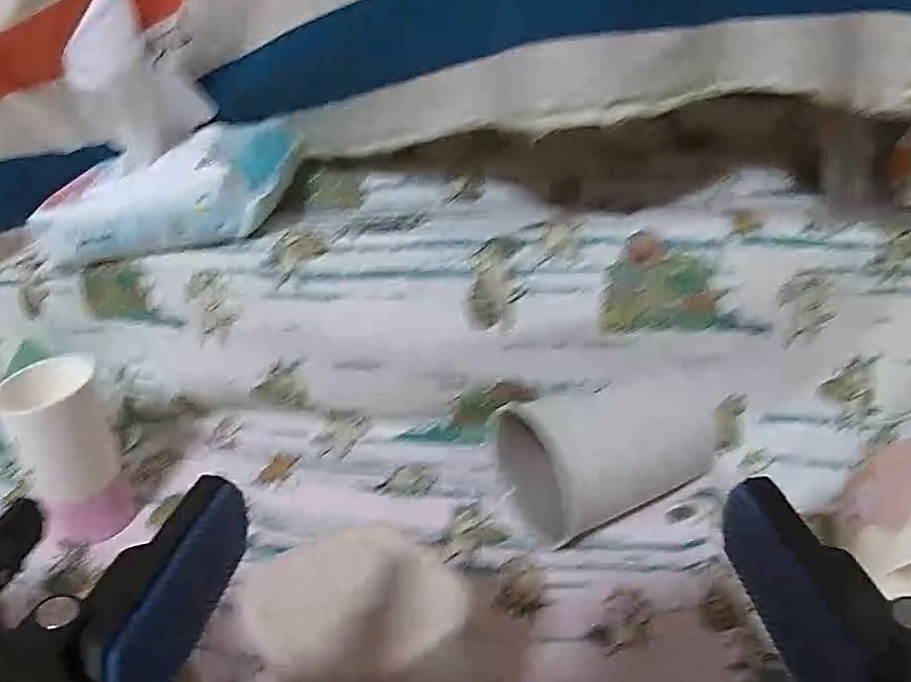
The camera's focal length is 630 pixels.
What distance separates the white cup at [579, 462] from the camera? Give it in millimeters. 291
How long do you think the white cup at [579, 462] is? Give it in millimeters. 126
